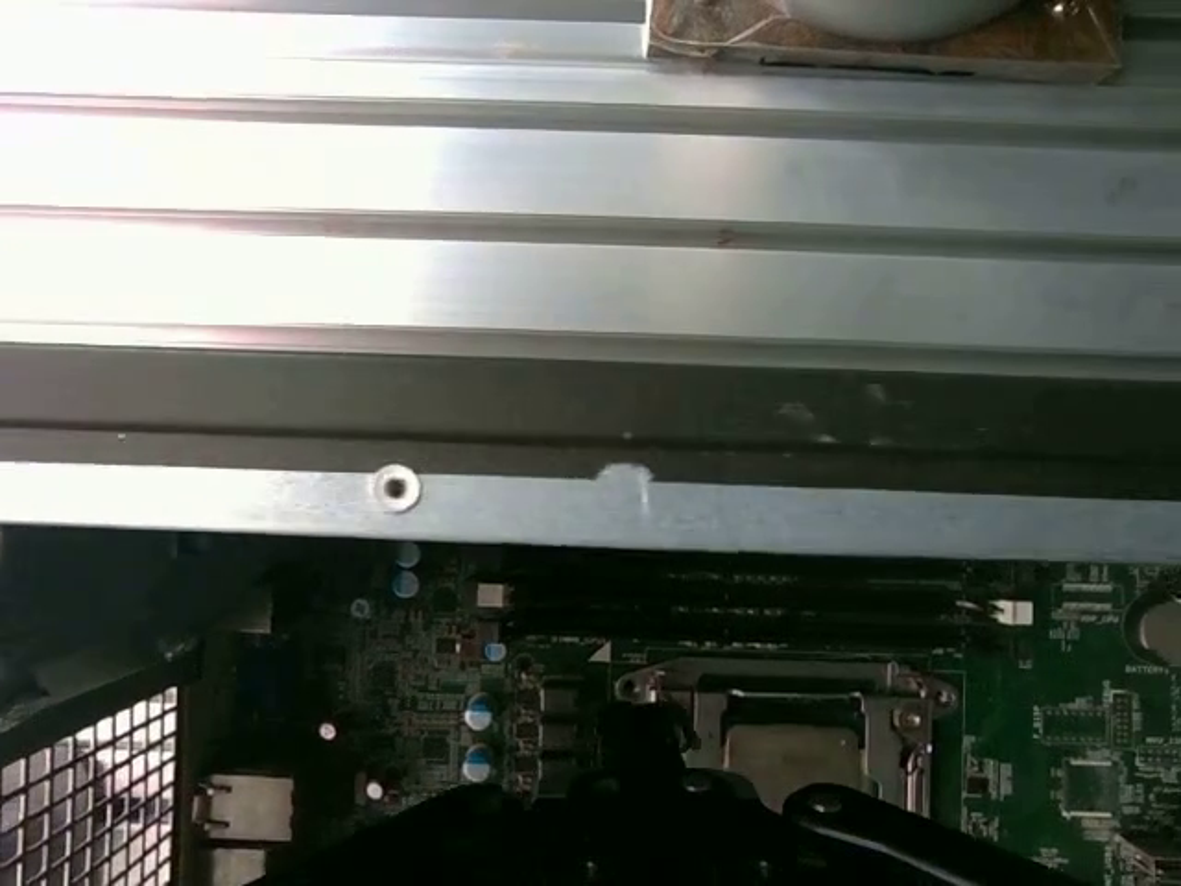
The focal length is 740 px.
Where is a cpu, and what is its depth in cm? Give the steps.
Position in the image: (792, 748)
Opposite edges: (722, 766), (860, 766)
Size in the image = 860 - 722 = 138 px
Actual size ~ 4.0 cm
Distance = focal length * actual size / size in the image = 740 * 4.0 / 138 = 21.4 cm
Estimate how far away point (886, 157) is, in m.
0.251
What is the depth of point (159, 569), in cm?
13.1
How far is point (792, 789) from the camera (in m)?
0.210
